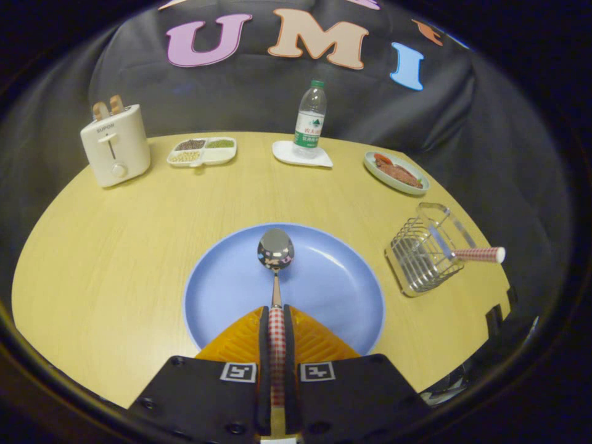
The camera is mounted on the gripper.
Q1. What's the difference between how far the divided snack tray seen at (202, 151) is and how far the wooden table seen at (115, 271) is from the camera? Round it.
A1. around 9 in

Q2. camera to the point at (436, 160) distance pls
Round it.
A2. around 32 in

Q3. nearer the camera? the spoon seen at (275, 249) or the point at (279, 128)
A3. the spoon seen at (275, 249)

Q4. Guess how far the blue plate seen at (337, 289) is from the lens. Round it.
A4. around 9 in

